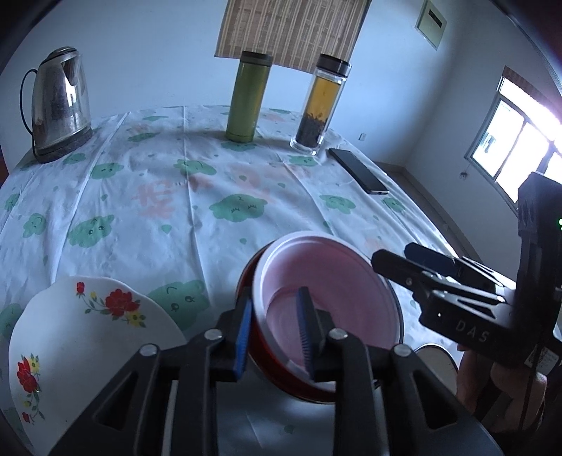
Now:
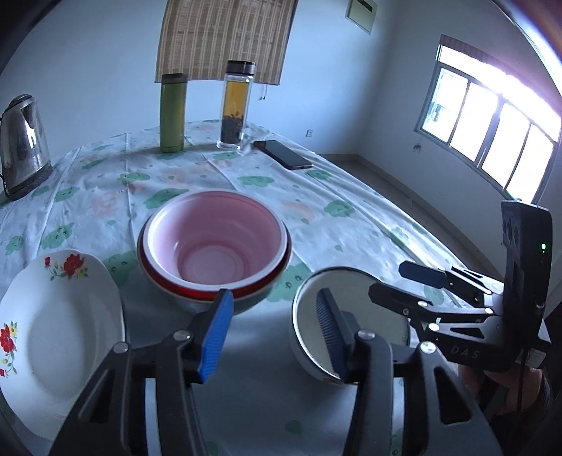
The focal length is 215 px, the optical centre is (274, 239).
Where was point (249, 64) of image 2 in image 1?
[344, 64]
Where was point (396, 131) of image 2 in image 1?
[447, 154]
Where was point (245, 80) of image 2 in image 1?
[337, 81]
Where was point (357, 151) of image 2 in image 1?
[404, 165]
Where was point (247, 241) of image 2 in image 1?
[350, 302]
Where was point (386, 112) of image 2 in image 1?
[440, 131]
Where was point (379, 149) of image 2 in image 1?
[426, 168]
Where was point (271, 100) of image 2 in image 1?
hidden
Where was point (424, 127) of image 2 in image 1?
[474, 156]
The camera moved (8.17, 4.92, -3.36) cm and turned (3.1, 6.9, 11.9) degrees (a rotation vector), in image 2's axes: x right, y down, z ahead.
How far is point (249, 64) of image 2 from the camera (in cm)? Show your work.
Match in image 1: (344, 64)
Lens distortion: too large to triangulate
Depth by eye ≈ 34.2 cm
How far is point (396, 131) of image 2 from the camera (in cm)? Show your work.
Match in image 1: (447, 154)
Lens distortion: too large to triangulate
Depth by eye ≈ 245.7 cm
